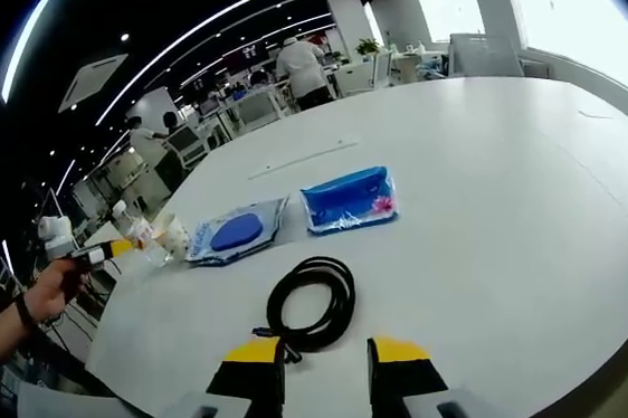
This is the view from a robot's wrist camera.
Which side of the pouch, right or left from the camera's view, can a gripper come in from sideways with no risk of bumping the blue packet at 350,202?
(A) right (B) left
B
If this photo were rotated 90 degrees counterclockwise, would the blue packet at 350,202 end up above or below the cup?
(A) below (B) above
B
